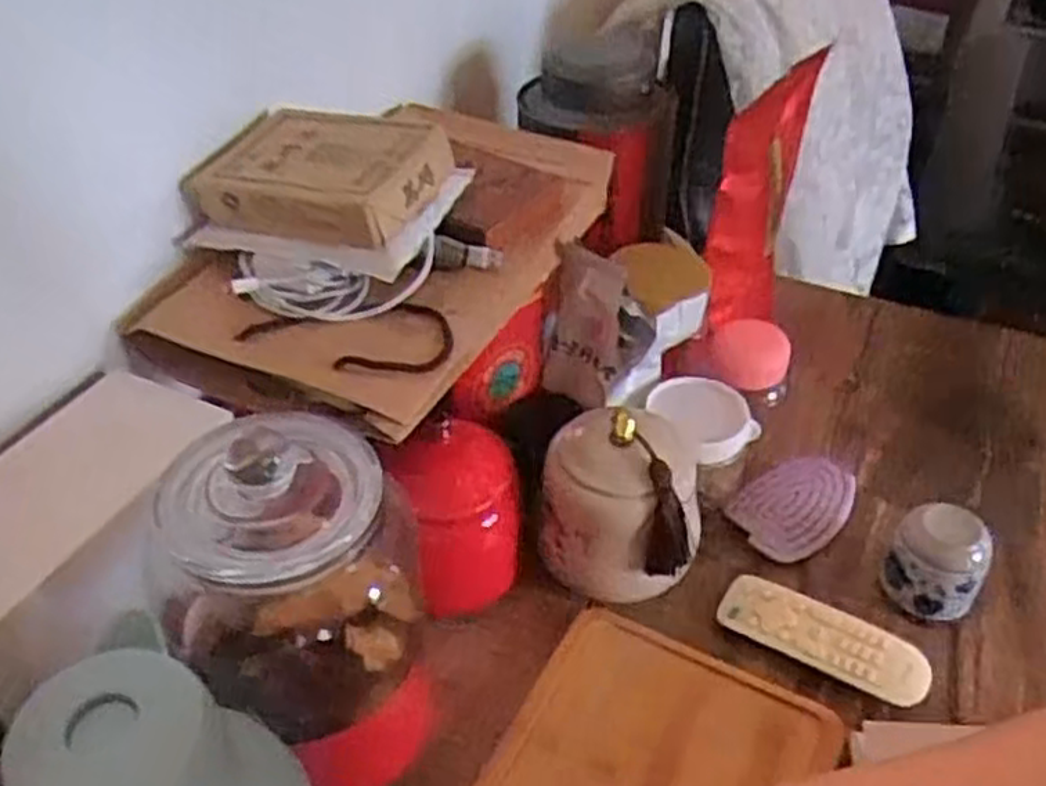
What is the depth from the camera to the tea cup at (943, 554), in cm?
69.8
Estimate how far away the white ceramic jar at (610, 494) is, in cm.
68.8
